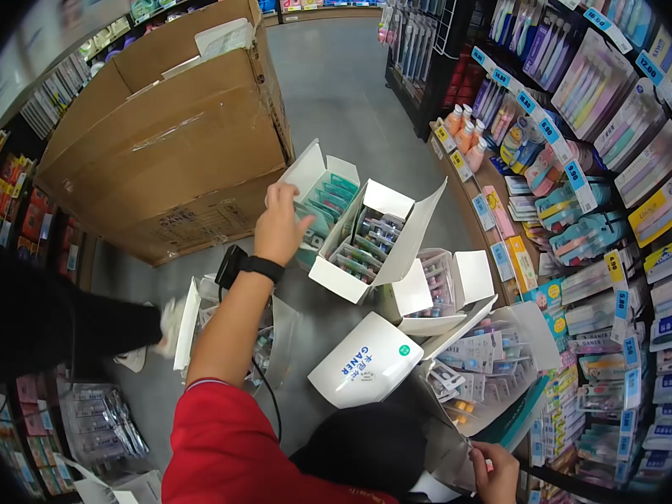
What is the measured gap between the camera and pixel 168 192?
46.2cm

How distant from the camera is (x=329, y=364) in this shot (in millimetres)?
423

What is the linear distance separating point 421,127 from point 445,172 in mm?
214

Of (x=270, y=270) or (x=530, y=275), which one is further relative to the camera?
(x=530, y=275)

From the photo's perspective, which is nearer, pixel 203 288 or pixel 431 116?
pixel 203 288

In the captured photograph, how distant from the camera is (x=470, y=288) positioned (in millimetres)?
438

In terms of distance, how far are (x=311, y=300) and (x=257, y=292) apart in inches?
16.00

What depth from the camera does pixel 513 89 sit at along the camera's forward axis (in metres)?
0.401

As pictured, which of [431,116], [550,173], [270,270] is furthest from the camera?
[431,116]

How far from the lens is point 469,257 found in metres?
0.451

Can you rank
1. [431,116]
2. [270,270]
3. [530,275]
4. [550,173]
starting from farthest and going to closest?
[431,116]
[530,275]
[550,173]
[270,270]

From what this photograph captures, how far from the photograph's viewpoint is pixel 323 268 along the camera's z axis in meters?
0.450

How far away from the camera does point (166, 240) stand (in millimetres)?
678

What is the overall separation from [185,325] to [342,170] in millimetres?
461

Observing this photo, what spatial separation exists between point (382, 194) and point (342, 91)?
81.5 centimetres

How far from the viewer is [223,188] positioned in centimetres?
51.5

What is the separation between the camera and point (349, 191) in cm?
56.8

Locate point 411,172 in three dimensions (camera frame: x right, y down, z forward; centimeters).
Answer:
(25.7, -27.4, 82.8)

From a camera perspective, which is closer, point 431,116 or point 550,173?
point 550,173

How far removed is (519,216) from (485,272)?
13.87 inches

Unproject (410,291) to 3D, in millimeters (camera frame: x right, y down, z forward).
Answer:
(128, 69, 430)

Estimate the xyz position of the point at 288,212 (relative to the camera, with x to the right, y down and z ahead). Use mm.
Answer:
(-74, -61, 389)

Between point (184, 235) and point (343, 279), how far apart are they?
530mm
